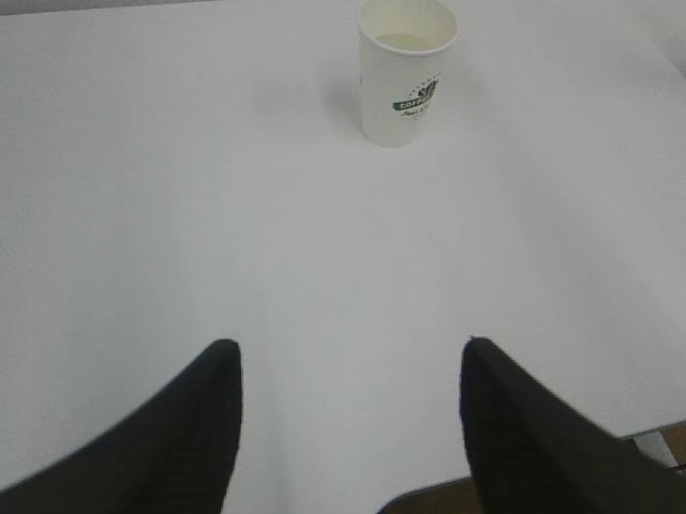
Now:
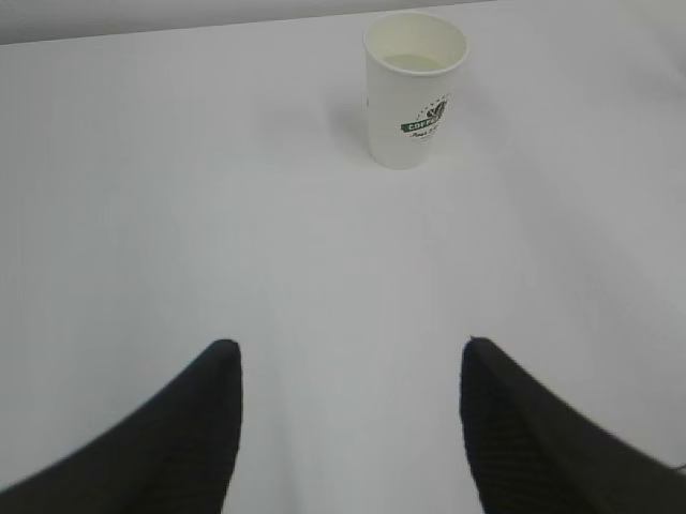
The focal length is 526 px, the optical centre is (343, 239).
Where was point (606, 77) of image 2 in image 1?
[593, 58]
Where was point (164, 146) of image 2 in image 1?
[160, 124]
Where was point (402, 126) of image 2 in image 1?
[394, 105]
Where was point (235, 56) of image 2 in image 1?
[229, 34]
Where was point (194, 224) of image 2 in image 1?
[192, 200]
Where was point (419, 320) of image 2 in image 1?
[410, 292]
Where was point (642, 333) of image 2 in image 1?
[621, 303]
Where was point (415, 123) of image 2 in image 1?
[406, 102]
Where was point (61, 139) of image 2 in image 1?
[58, 117]
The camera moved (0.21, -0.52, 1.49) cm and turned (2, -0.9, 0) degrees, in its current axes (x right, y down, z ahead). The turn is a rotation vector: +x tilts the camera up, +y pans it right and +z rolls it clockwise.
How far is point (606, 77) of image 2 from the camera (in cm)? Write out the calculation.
Match in image 1: (593, 58)
Lens distortion: small
With the camera's turn undone = (593, 58) rotated by (-2, 0.9, 0) degrees = (600, 77)
Parallax in x = 600 - 606 = -6 px, too small to triangulate
Depth by eye ≈ 58.5 cm
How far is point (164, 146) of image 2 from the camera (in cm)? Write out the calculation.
Match in image 1: (160, 124)
Lens distortion: small
With the camera's turn undone = (160, 124) rotated by (-2, 0.9, 0) degrees = (170, 144)
Parallax in x = 170 - 164 = 6 px, too small to triangulate
Depth by eye ≈ 50.3 cm
